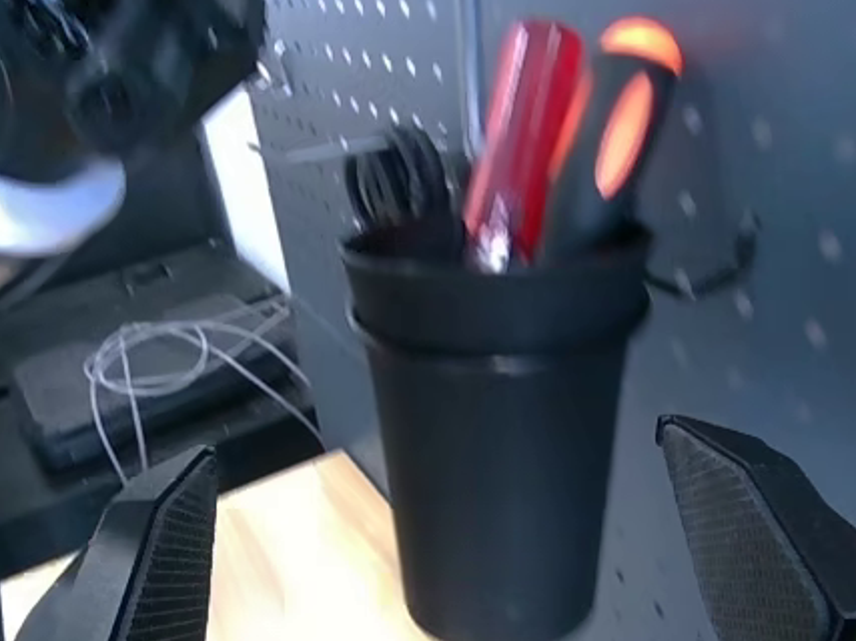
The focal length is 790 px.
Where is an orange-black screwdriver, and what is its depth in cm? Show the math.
Position in the image: (624, 91)
Edges: (563, 132), (647, 158)
Size in the image = sqrt((647 - 563)^2 + (158 - 132)^2) = 88 px
Real size ≈ 2.2 cm
Distance from the camera = focal length * real size / size in the image = 790 * 2.2 / 88 = 19.8 cm
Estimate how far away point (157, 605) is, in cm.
9.6
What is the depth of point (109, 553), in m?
0.10
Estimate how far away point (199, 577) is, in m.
0.12
